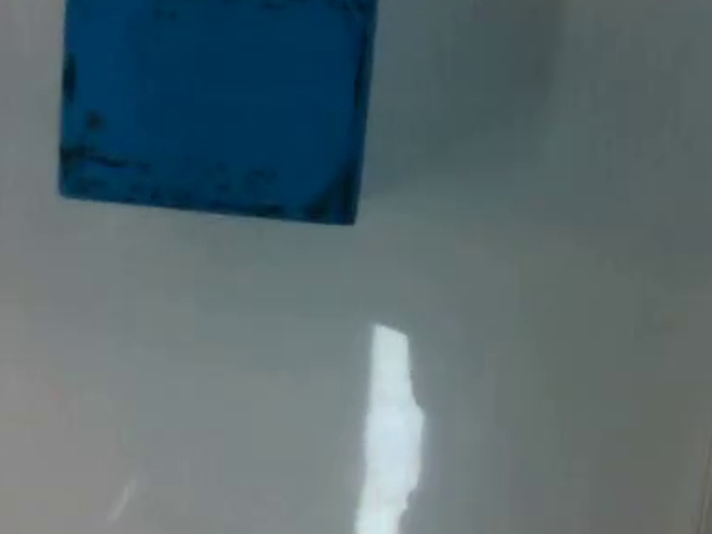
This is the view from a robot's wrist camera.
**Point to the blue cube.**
(217, 53)

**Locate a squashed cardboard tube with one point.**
I don't see the squashed cardboard tube anywhere in the frame.

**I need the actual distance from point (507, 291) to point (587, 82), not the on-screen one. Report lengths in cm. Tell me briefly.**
Straight-line distance, point (507, 291) to point (587, 82): 4.7cm.

